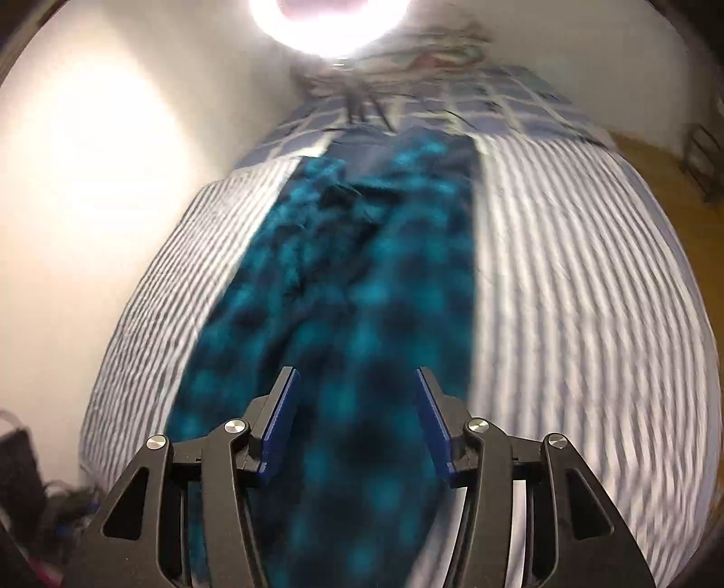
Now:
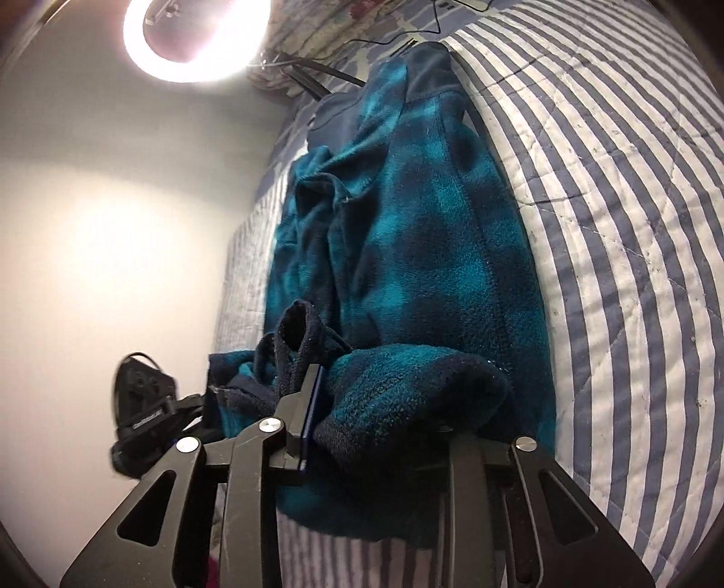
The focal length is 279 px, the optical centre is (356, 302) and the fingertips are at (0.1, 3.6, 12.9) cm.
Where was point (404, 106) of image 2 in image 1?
[431, 175]
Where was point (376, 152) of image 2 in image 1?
[396, 195]
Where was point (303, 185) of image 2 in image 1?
[334, 189]
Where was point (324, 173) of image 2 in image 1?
[355, 190]
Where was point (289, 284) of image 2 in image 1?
[289, 256]
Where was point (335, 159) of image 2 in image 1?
[363, 183]
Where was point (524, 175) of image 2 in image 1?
[486, 255]
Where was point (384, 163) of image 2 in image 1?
[400, 206]
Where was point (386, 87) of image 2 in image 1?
[422, 151]
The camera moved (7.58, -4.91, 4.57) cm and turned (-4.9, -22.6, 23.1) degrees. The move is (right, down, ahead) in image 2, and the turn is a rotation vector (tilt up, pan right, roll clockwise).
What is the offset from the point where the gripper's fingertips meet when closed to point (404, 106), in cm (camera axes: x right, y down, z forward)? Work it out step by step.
In image 1: (431, 175)
Lens distortion: too large to triangulate
Estimated depth ≈ 18.8 cm
Right of the camera ≈ 4.0 cm
Down from the camera ≈ -16.4 cm
From the fingertips = (right, down, depth) − fingertips = (4.0, -16.4, 18.8) − (0.1, 3.6, 12.9) = (3.9, -20.0, 5.9) cm
Would closing now pinch that exact spot? no
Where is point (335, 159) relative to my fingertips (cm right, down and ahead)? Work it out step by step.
In image 1: (363, 183)
Lens distortion: noticeable, but triangulation still works here
With the camera's turn undone = (363, 183) rotated by (4.9, 22.6, -23.1) degrees = (420, 131)
Disparity in x = 420 − 335 = 85 px
Pixels from centre = 420 − 356 = 64 px
Depth = (focal length × move right − pixels from centre × move ahead) / disparity = (279 × 7.58 − 64 × 4.57) / 85 = (2114.82 − 292.48) / 85 = 1822.34 / 85 = 21.4 cm
Right of the camera ≈ -1.8 cm
Down from the camera ≈ -12.1 cm
From the fingertips = (right, down, depth) − fingertips = (-1.8, -12.1, 21.4) − (0.1, 3.6, 12.9) = (-1.9, -15.7, 8.5) cm
Would closing now pinch that exact spot? no
